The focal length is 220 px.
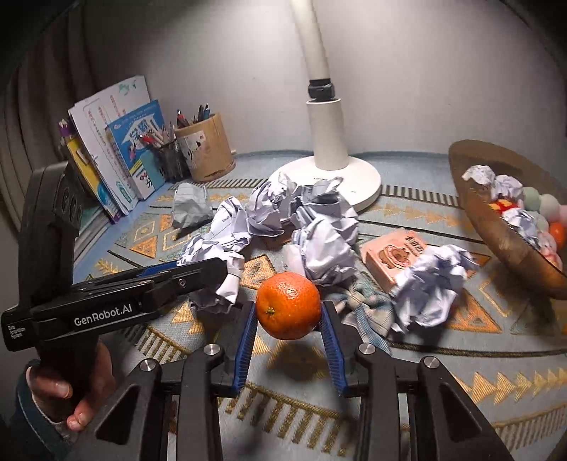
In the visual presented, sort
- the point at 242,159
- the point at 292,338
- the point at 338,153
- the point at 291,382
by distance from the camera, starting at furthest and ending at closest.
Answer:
1. the point at 242,159
2. the point at 338,153
3. the point at 291,382
4. the point at 292,338

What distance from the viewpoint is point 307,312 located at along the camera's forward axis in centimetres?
10.6

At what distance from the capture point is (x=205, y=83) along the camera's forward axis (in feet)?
1.05

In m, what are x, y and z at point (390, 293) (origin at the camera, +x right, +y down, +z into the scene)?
(0.069, 0.027, 0.131)

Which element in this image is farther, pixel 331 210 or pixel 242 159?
pixel 242 159

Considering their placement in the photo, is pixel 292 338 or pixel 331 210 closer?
pixel 292 338

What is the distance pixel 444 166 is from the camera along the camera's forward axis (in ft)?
0.86

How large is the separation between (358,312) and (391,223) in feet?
0.41

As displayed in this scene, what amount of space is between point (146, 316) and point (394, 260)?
176 millimetres

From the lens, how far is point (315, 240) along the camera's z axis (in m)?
0.15

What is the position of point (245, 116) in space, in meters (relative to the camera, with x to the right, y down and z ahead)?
(-0.079, -0.260, 0.358)

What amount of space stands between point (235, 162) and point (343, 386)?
45.0 centimetres

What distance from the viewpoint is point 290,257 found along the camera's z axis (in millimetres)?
160

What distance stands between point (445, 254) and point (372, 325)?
0.07m

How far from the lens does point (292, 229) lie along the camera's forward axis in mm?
236

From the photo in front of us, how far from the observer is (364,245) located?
18.5cm

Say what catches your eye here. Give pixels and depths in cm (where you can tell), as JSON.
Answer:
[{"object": "wicker basket", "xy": [496, 220]}, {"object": "pink box", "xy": [393, 255], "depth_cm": 16.7}, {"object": "checked cloth", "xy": [365, 309], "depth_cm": 14.5}]

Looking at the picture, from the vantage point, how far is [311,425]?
11.0 centimetres
